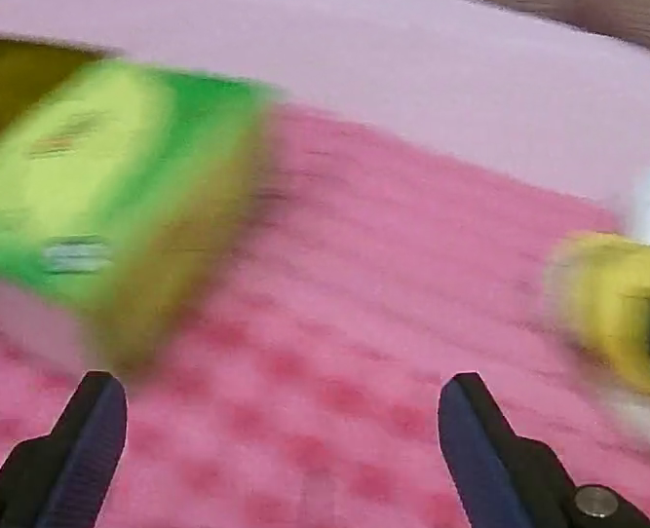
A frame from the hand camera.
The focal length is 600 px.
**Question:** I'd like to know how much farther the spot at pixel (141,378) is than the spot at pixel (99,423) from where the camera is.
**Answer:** 0.118 m

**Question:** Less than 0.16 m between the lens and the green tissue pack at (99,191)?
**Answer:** no

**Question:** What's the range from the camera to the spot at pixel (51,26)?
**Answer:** 0.430 m

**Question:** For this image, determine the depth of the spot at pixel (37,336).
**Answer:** 0.191 m

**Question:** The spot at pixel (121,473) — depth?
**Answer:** 0.188 m

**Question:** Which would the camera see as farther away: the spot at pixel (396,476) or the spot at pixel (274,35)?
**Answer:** the spot at pixel (274,35)

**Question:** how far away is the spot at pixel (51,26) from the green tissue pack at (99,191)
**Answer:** 0.326 m

